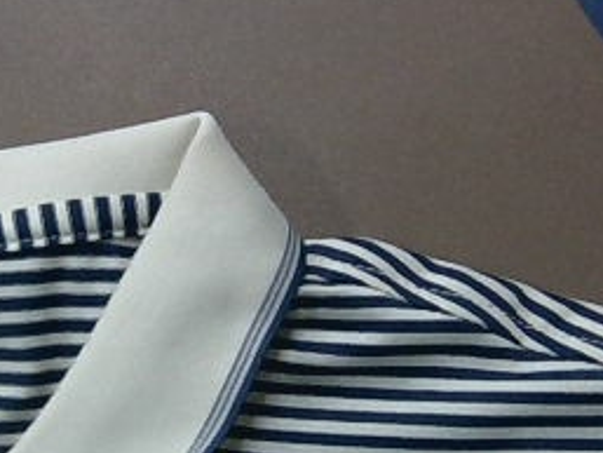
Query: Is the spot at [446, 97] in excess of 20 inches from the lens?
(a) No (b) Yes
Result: (a) No
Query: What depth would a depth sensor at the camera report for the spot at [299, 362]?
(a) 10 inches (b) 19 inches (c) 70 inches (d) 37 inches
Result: (a) 10 inches
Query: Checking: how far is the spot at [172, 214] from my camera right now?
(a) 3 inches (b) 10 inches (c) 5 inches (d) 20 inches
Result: (b) 10 inches
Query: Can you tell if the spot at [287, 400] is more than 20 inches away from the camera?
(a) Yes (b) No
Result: (b) No
